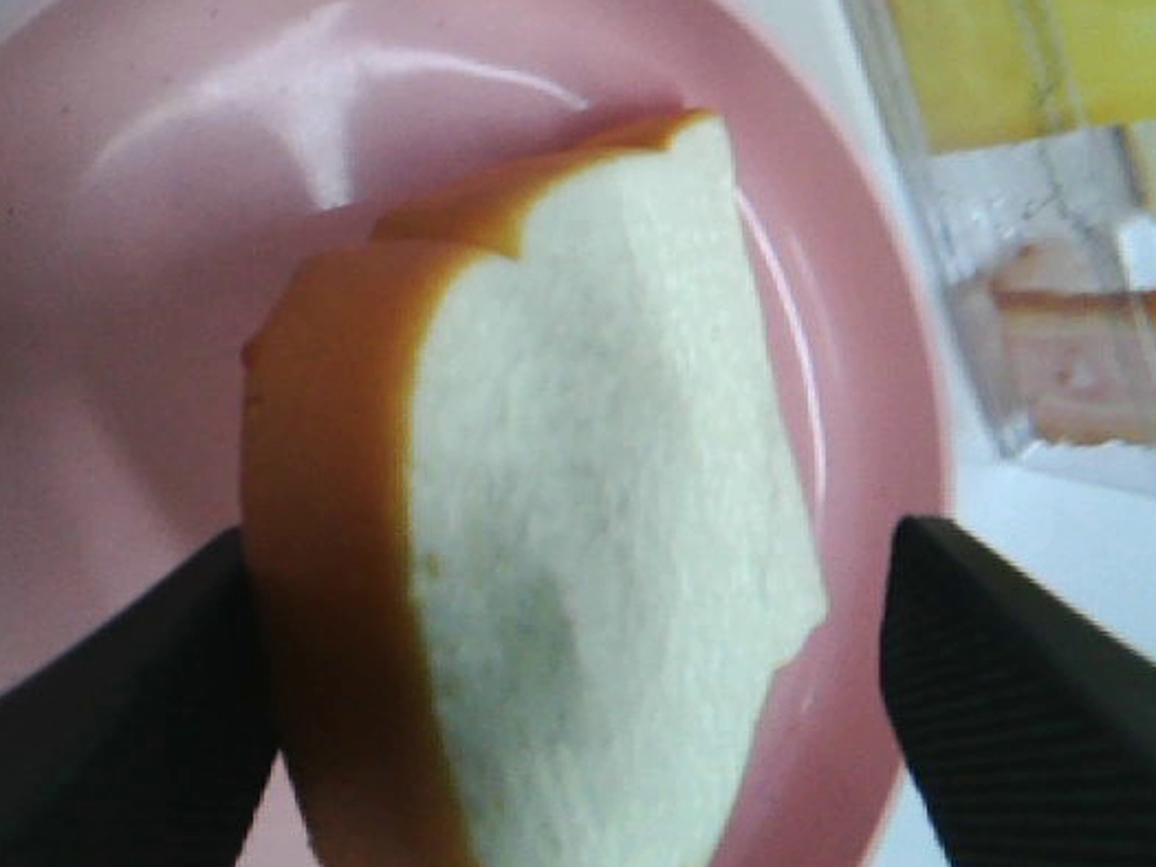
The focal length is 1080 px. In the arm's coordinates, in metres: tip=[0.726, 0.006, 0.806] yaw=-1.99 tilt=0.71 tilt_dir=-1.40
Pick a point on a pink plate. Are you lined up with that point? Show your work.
Pink plate: pixel (282, 58)
Spot straight below the gripper: (321, 502)
Error right in the image ≈ -0.008 m
Error up in the image ≈ 0.071 m
Image right, in the arm's axes = (cos(yaw), sin(yaw)) = (cos(-1.99), sin(-1.99)) = (-0.407, -0.913)
Image up, in the arm's axes = (-sin(yaw), cos(yaw)) = (0.913, -0.407)
Move = error right × image right + error up × image up = -0.008 × (-0.407, -0.913) + 0.071 × (0.913, -0.407) = (0.068, -0.022) m
Target = tip + move = (0.726, 0.006) + (0.068, -0.022) = (0.794, -0.016) m
Length of the move = √(0.068² + (-0.022)²) = 0.071 m
Lined up (within 0.02 m)? 0.071 ≥ 0.02, so no
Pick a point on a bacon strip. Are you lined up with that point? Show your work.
Bacon strip: pixel (1075, 344)
Spot straight below the gripper: (321, 502)
Error right in the image ≈ 0.179 m
Error up in the image ≈ 0.026 m
Image right, in the arm's axes = (cos(yaw), sin(yaw)) = (cos(-1.99), sin(-1.99)) = (-0.407, -0.913)
Image up, in the arm's axes = (-sin(yaw), cos(yaw)) = (0.913, -0.407)
Move = error right × image right + error up × image up = 0.179 × (-0.407, -0.913) + 0.026 × (0.913, -0.407) = (-0.049, -0.174) m
Target = tip + move = (0.726, 0.006) + (-0.049, -0.174) = (0.677, -0.168) m
Length of the move = √((-0.049)² + (-0.174)²) = 0.181 m
Lined up (within 0.02 m)? 0.181 ≥ 0.02, so no
